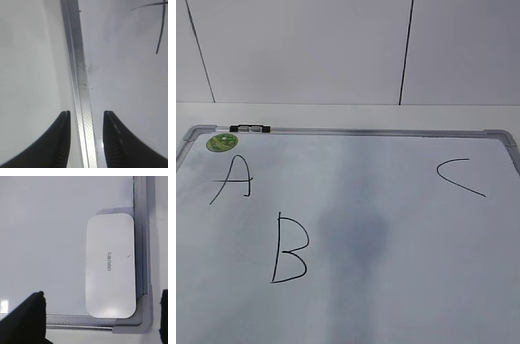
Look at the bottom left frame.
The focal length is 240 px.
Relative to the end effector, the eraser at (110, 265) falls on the right.
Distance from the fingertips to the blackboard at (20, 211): 0.298 m.
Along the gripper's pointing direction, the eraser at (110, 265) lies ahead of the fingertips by 0.159 m.
